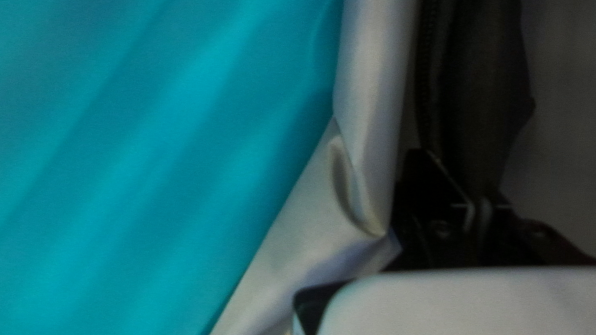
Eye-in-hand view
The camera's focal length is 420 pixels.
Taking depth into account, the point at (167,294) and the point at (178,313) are 0.9 cm apart.
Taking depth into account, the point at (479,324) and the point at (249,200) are 8.5 cm apart.
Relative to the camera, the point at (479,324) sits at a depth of 7.7 cm.
